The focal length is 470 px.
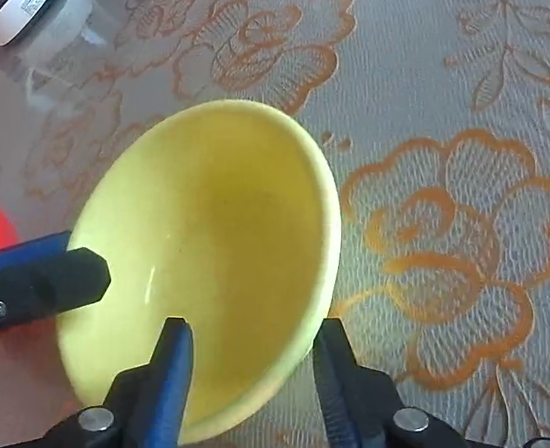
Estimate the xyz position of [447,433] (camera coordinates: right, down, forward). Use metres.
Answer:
(0.032, 0.039, 0.076)

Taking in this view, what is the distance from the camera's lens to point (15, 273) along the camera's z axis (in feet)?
0.425

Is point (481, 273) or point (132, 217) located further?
point (132, 217)

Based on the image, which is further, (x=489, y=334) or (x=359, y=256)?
(x=359, y=256)

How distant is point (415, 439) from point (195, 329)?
9.7 centimetres

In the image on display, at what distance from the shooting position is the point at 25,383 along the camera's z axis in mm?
223

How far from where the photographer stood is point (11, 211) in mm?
307

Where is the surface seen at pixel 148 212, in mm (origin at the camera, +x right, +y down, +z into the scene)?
(-48, -4, 170)

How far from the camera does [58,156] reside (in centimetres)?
29.6

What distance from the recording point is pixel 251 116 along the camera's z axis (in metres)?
0.145

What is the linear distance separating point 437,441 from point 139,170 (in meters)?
0.137

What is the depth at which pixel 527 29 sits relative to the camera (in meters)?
0.150

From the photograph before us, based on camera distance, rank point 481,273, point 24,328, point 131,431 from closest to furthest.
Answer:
point 131,431 → point 481,273 → point 24,328

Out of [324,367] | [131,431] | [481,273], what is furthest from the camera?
[481,273]

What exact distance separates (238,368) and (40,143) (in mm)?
271

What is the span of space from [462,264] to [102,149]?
218mm

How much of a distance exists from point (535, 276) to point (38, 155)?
32.9cm

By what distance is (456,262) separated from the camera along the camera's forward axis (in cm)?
13.6

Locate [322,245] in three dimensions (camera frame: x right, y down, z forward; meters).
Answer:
(0.012, 0.005, 0.113)

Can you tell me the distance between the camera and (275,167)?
0.146 meters

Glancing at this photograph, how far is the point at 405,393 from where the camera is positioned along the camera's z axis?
0.128 m

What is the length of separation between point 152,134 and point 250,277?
0.063 metres

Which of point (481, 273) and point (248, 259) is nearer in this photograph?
point (481, 273)
